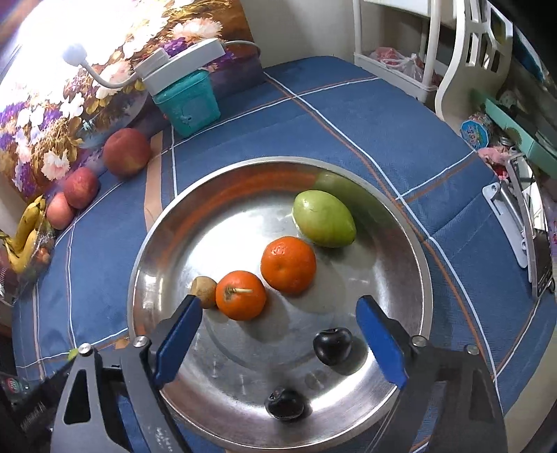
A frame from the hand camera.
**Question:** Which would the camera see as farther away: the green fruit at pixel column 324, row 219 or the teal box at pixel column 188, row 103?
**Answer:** The teal box

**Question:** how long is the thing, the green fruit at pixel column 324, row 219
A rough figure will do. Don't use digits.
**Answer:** Five centimetres

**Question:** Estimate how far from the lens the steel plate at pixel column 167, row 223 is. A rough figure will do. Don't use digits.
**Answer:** Seventeen centimetres

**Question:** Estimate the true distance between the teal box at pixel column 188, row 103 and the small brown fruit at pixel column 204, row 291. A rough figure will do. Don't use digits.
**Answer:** Twenty-four centimetres

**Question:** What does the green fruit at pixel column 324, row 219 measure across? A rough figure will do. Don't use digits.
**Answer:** Four centimetres

